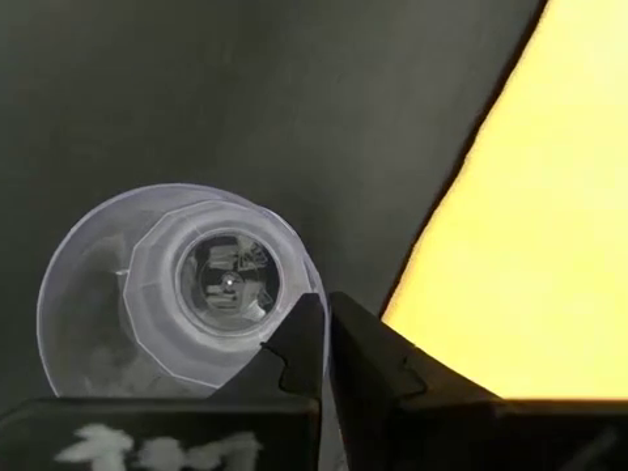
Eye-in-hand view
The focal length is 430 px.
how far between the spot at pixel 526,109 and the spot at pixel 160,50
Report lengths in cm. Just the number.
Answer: 17.1
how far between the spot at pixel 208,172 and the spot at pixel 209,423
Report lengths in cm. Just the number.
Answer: 17.5
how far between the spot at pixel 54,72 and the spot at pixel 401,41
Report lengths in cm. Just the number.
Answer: 16.4
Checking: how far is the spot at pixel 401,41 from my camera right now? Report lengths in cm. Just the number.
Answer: 20.1
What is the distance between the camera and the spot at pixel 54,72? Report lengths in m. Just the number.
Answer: 0.192
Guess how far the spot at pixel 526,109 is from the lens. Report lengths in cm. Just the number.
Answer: 20.1
